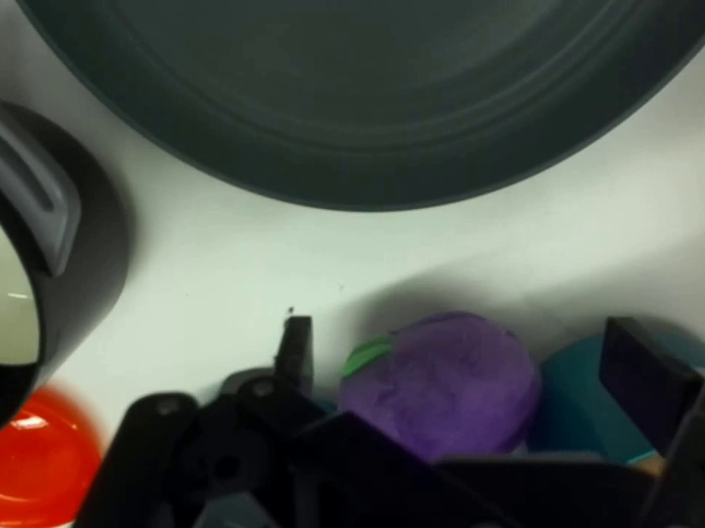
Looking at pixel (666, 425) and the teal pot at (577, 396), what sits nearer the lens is pixel (666, 425).
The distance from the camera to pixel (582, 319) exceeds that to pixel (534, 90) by 5.3 cm.
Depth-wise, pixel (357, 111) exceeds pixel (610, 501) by 11.8 cm.
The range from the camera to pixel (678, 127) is 20.9 cm.
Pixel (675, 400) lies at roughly 12.5 cm from the camera.
